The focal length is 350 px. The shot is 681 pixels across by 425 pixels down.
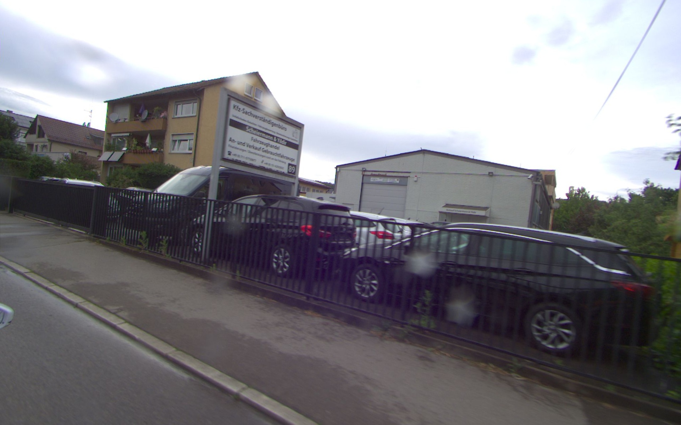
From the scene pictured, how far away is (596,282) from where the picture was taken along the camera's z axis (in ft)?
11.3

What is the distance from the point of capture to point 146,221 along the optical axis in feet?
25.4

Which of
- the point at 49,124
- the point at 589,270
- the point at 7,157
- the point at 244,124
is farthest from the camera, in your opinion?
the point at 49,124

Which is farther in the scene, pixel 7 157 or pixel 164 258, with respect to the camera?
pixel 7 157

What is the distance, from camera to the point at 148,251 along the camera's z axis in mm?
7536

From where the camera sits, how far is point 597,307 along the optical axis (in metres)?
3.93

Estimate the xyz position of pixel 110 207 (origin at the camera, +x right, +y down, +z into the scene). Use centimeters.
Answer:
(-564, -36, 853)

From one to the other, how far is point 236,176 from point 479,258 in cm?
826

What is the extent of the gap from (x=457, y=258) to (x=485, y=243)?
0.91 metres

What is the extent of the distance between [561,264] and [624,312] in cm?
115

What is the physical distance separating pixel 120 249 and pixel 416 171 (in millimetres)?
21543

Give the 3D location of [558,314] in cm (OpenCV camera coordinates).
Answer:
(267, 110, 433)

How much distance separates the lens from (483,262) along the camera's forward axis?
15.5ft

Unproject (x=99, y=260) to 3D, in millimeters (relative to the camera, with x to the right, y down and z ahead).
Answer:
(-4778, 735, 6897)

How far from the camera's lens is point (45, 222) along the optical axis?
37.6 ft

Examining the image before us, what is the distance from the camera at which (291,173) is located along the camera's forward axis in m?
9.40

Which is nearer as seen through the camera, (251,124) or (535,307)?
(535,307)

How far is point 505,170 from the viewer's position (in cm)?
2297

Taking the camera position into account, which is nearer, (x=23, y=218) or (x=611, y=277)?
(x=611, y=277)

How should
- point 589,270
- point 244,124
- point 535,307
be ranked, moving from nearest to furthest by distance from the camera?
point 589,270
point 535,307
point 244,124

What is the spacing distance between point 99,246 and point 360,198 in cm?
2183

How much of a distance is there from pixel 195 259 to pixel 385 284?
442 cm

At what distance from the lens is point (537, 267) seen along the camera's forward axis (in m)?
4.42
